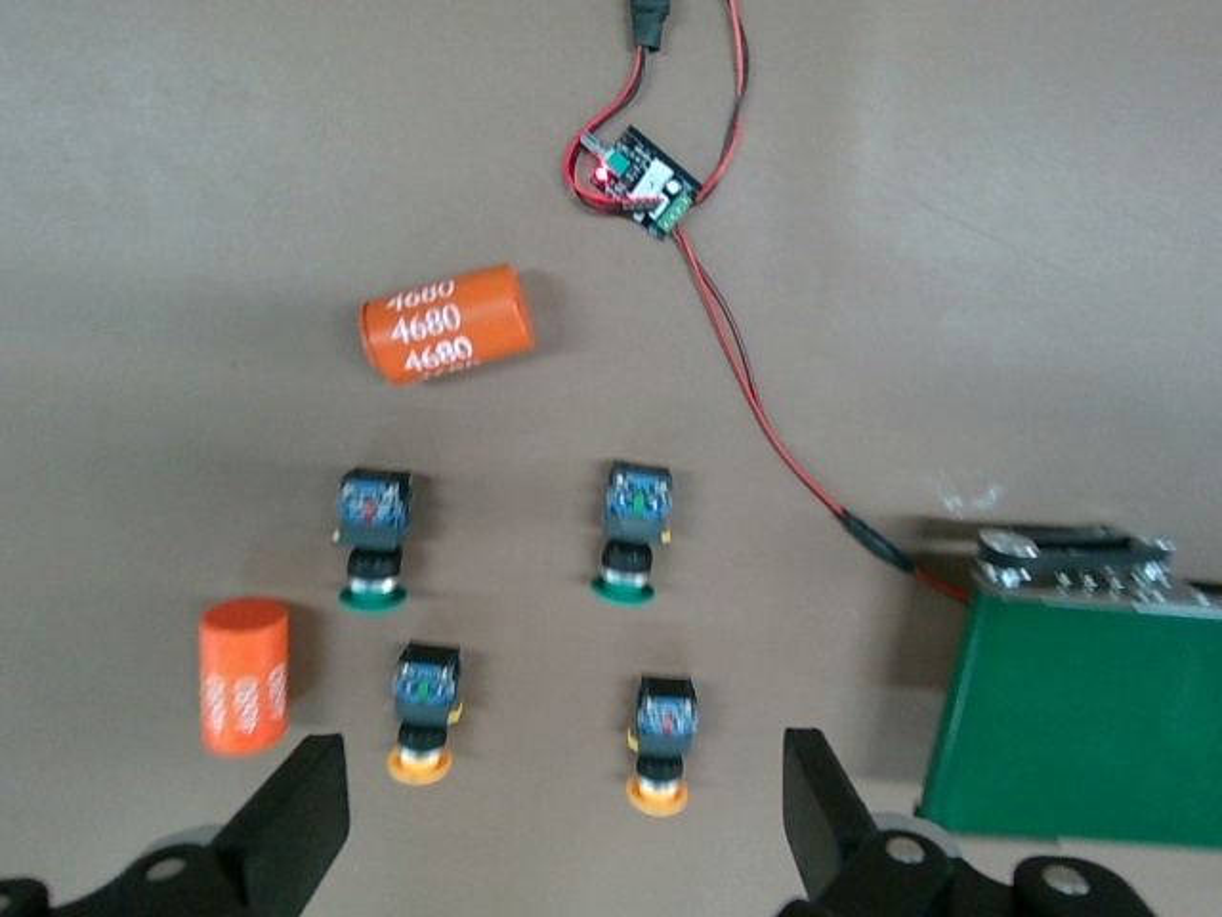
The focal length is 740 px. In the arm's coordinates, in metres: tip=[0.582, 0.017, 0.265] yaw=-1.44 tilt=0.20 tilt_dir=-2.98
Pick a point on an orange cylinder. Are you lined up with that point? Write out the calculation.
Orange cylinder: at (455, 323)
Spot straight below the gripper: (594, 436)
Offset right in the picture ≈ -0.066 m
Offset up in the picture ≈ 0.071 m
Picture right, in the arm's axes = (cos(yaw), sin(yaw)) = (cos(-1.44), sin(-1.44)) = (0.130, -0.991)
Picture up, in the arm's axes = (-sin(yaw), cos(yaw)) = (0.991, 0.130)
Move = offset right × picture right + offset up × picture up = -0.066 × (0.130, -0.991) + 0.071 × (0.991, 0.130) = (0.062, 0.075) m
New position = tip + move = (0.582, 0.017) + (0.062, 0.075) = (0.644, 0.092) m
Length of the move = √(0.062² + 0.075²) = 0.097 m
Lined up (within 0.02 m)? 0.097 ≥ 0.02, so no
